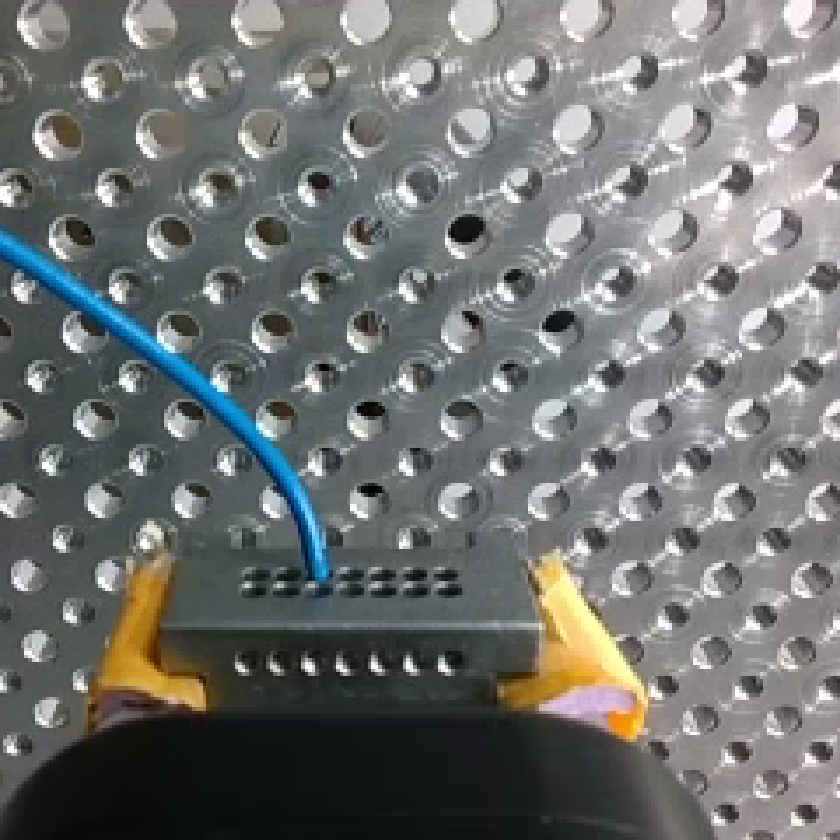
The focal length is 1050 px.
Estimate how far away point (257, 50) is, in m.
0.20
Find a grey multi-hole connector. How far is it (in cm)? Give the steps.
Position in the image: (397, 635)
Edges: (162, 630), (540, 626)
Apparent size = sqrt((540 - 162)^2 + (630 - 626)^2) = 378 px
True size ≈ 4.1 cm
Depth = focal length * true size / apparent size = 1050 * 4.1 / 378 = 11.4 cm
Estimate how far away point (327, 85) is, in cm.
20.0
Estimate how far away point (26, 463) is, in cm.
23.7
